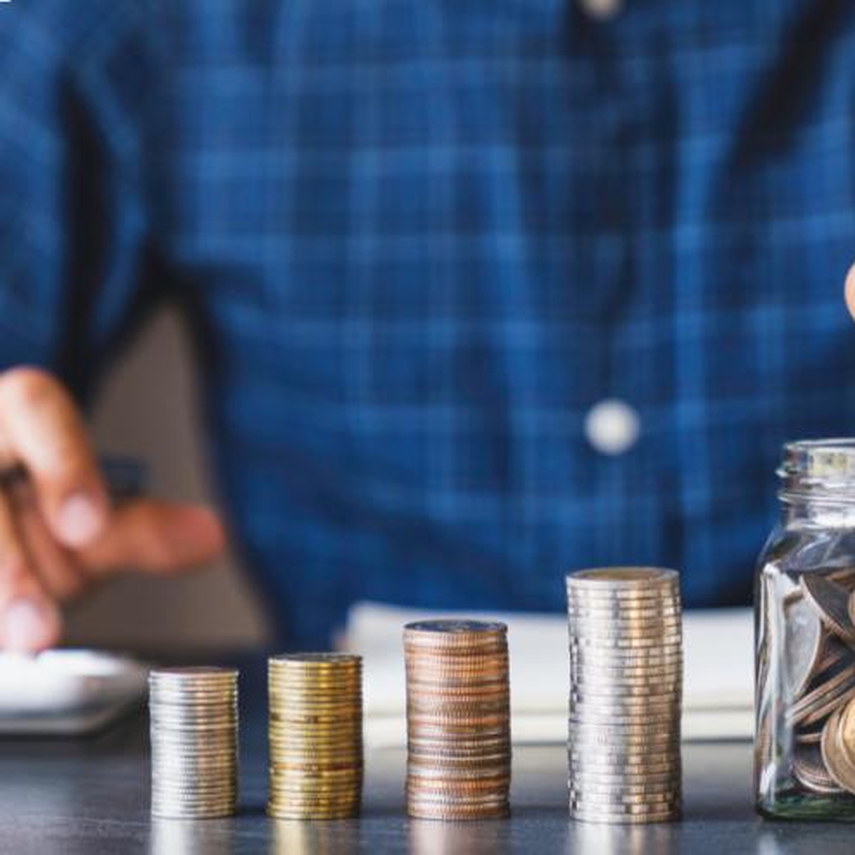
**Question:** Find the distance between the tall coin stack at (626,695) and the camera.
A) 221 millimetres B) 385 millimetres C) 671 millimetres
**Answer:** C

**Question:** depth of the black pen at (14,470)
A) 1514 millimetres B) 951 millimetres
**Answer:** B

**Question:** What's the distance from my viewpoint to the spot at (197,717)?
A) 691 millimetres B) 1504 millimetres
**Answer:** A

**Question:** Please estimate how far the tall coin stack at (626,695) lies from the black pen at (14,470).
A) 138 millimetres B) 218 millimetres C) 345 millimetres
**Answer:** C

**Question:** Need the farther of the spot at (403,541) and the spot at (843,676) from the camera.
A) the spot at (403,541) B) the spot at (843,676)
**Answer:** A

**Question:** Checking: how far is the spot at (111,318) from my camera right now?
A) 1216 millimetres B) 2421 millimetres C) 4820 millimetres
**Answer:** A

